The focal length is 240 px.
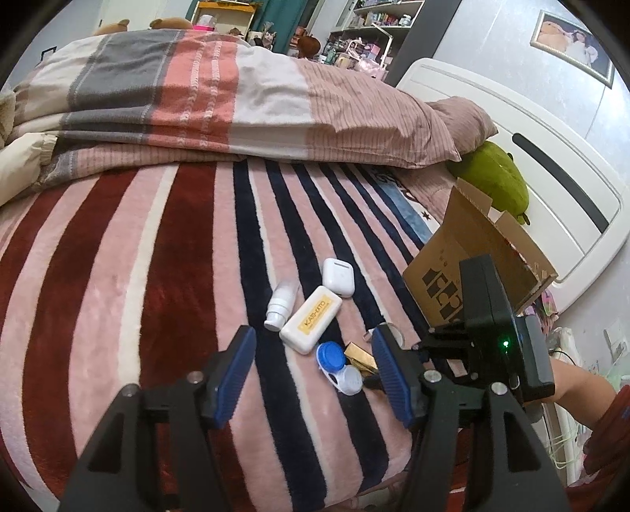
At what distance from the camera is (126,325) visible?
16.9 centimetres

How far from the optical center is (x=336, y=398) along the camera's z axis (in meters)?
0.204

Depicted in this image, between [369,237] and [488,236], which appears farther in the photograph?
[369,237]

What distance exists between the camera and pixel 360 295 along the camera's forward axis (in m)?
0.309

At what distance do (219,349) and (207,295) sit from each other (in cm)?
6.1

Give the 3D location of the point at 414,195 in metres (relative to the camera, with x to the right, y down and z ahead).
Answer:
(0.283, -0.204, 0.623)

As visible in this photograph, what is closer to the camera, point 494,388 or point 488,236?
point 494,388

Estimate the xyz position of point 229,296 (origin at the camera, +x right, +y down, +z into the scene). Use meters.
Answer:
(-0.087, 0.030, 0.238)

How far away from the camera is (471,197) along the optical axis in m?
0.294

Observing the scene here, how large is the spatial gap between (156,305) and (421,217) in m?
0.576

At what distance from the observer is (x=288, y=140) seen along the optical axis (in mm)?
436

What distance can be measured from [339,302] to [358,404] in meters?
0.114

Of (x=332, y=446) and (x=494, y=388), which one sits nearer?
(x=494, y=388)

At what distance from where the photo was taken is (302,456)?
0.156 metres

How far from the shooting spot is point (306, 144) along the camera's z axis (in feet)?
1.501

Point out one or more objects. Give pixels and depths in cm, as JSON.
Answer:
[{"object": "yellow label", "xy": [310, 319], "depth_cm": 24.1}, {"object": "folded quilt", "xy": [236, 102], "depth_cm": 37.0}, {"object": "green plush toy", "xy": [496, 181], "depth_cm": 58.5}, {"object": "white earbud case", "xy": [338, 275], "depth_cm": 30.0}, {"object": "small white bottle", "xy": [279, 307], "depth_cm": 23.5}, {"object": "open cardboard box", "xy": [441, 268], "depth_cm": 29.5}]

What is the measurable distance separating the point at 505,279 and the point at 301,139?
435 millimetres

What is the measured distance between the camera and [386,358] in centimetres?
9.3
